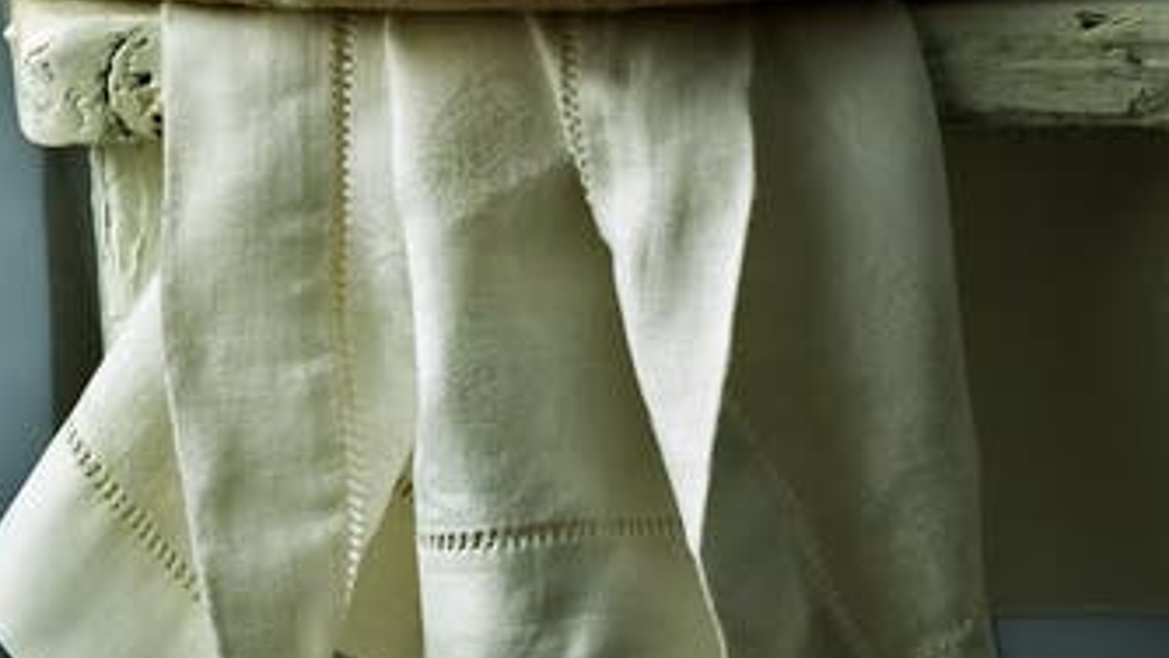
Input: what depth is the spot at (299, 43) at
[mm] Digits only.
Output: 1045
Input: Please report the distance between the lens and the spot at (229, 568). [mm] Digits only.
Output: 1039
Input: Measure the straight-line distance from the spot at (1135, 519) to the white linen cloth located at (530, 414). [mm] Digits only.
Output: 126
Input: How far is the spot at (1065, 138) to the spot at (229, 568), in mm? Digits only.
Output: 170
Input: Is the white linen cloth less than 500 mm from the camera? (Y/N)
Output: N.
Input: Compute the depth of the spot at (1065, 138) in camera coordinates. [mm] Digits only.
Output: 1082
